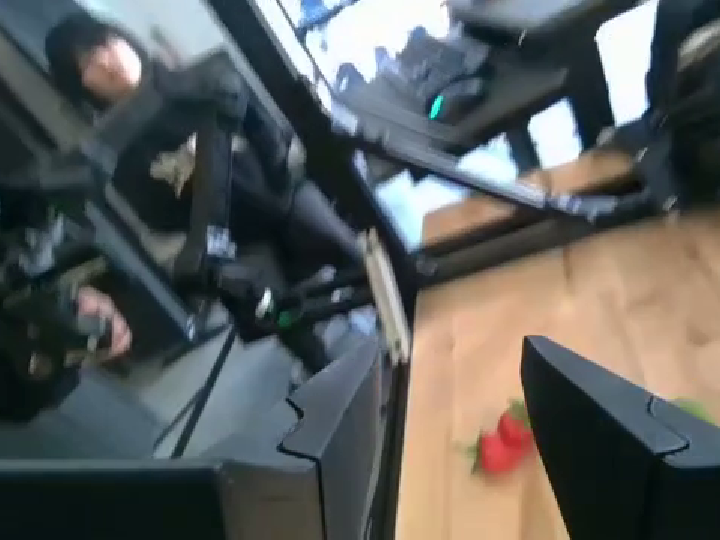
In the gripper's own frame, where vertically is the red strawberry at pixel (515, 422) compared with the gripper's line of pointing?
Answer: Down: 201 millimetres.
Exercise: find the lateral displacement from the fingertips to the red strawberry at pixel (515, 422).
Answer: Right: 72 millimetres.
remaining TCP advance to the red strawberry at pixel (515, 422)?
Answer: Approximately 232 millimetres.
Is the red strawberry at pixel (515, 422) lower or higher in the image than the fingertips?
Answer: Lower.
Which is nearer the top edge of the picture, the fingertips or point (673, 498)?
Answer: The fingertips.
